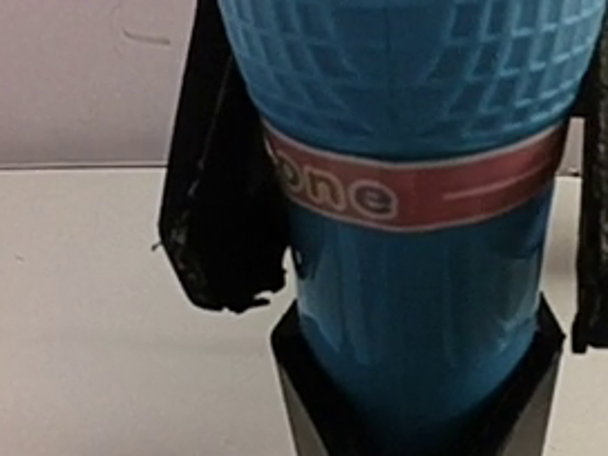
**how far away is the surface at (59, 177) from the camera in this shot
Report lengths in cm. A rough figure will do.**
69

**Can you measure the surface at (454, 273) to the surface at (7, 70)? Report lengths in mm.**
708

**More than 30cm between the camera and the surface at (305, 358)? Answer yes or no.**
no

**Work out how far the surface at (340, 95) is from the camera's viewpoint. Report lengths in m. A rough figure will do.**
0.07

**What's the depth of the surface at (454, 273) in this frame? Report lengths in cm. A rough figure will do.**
8

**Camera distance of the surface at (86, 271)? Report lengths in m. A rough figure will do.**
0.56

